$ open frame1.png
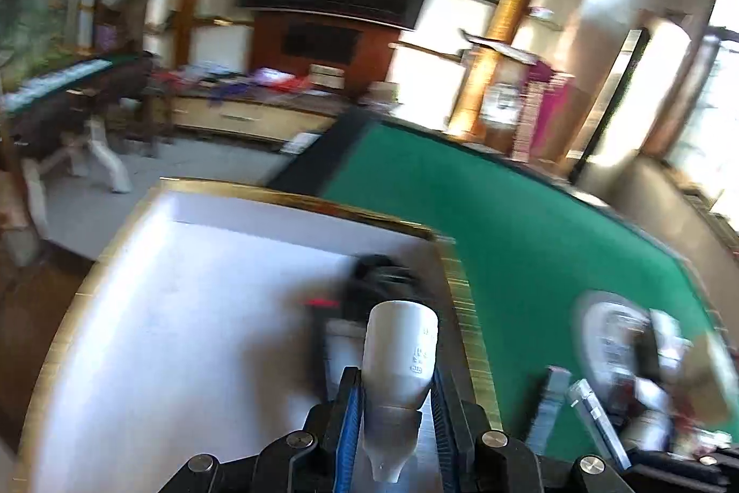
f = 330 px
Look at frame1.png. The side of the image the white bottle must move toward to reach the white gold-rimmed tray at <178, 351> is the left.
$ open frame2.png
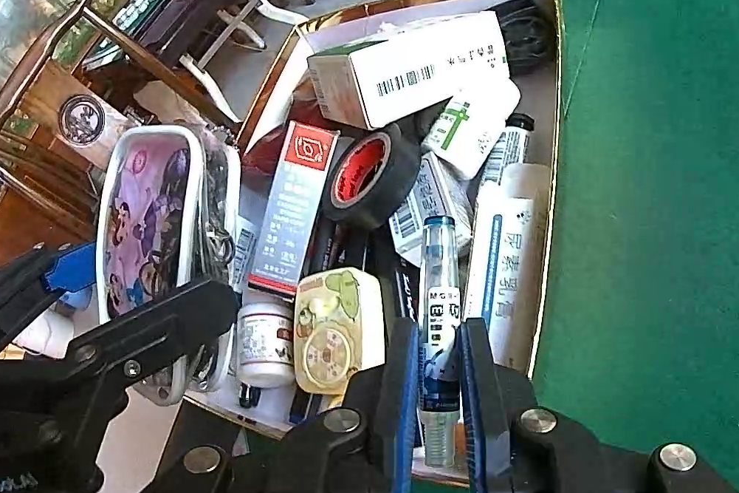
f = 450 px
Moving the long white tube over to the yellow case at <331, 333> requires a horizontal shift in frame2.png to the left.
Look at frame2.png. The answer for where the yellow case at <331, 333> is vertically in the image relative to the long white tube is down.
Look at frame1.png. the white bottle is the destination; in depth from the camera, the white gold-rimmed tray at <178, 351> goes closer
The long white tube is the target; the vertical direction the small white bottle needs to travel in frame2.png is down.
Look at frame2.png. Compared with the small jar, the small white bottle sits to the right in the photo.
